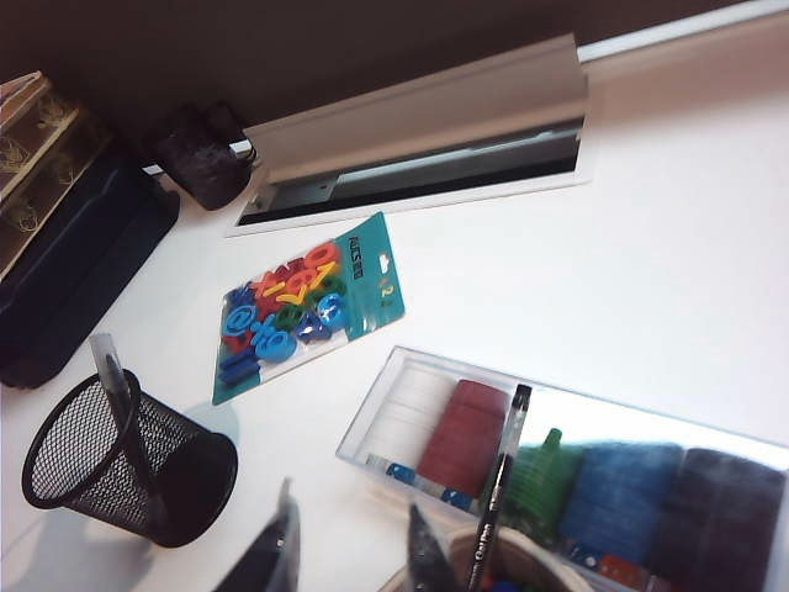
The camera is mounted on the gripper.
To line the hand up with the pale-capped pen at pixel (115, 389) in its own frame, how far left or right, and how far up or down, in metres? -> 0.173 m to the left, 0.151 m down.
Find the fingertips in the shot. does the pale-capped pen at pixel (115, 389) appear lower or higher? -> Higher.
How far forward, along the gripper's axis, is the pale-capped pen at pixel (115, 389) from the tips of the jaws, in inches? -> 7.9 in.
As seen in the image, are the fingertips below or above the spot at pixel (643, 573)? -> Above.
